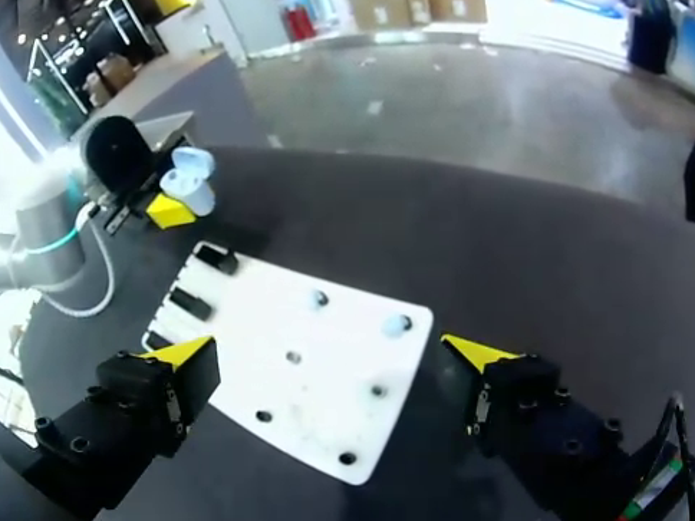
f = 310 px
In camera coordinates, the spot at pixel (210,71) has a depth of 0.973 meters.
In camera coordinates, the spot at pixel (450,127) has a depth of 1.446 meters.
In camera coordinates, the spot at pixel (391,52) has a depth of 2.129 meters.
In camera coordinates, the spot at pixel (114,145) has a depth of 0.222 meters.
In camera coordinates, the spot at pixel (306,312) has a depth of 0.279 meters.
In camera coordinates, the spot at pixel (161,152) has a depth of 0.269 meters.
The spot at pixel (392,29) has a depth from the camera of 2.214 meters.
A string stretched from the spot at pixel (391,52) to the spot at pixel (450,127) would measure 1.269 meters.
